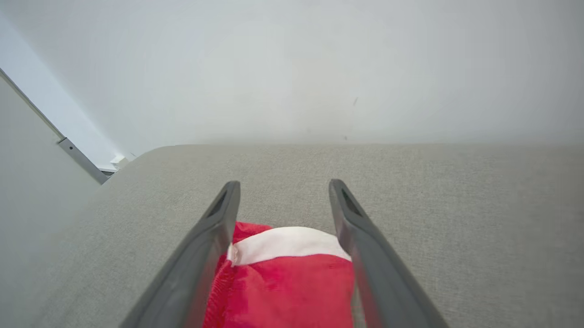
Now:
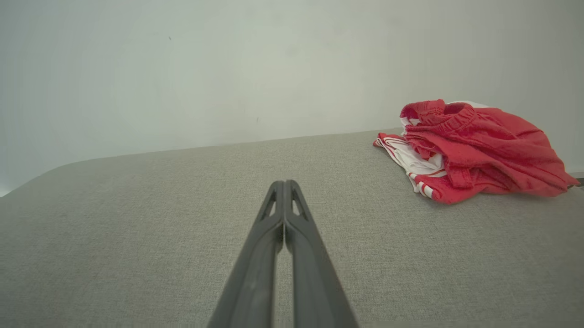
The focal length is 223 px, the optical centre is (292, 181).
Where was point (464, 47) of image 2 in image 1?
out of view
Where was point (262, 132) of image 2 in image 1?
[359, 122]
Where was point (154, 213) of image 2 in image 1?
hidden
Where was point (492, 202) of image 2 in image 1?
out of view
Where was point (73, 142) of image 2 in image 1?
[164, 128]
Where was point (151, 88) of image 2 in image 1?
[227, 70]
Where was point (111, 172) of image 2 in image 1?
[187, 190]
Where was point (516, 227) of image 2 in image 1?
out of view
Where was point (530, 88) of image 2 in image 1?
out of view
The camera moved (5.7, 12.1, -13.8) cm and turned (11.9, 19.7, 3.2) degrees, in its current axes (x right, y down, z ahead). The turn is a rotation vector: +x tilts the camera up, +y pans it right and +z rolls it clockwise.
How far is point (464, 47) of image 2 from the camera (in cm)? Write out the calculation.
Match in image 1: out of view, so can't triangulate
Depth ≈ 53.1 cm
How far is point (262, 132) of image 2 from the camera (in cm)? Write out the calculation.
Match in image 1: (359, 122)
Lens distortion: small
Without the rotation = (359, 122) rotated by (-11.9, -19.7, -3.2) degrees = (277, 170)
Disparity in y = 170 − 132 = 38 px
Pixels from centre = 170 − 181 = -11 px
Depth = (focal length × move down − pixels from centre × move ahead) ÷ disparity = (223 × 12.1 − (-11) × (-13.8)) ÷ 38 = (2698.3 − 151.8) ÷ 38 = 2546.5 ÷ 38 = 67.0 cm
